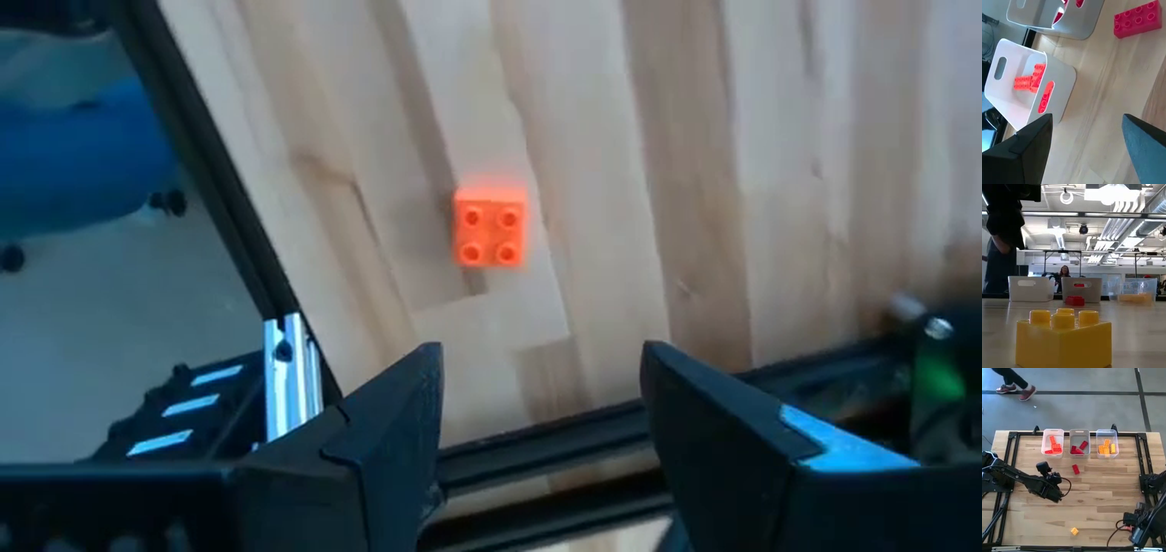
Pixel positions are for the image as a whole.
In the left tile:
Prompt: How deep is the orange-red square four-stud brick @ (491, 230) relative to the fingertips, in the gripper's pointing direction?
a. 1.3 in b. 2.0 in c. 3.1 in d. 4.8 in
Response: d

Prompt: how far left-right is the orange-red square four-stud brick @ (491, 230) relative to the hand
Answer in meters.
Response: left by 0.015 m

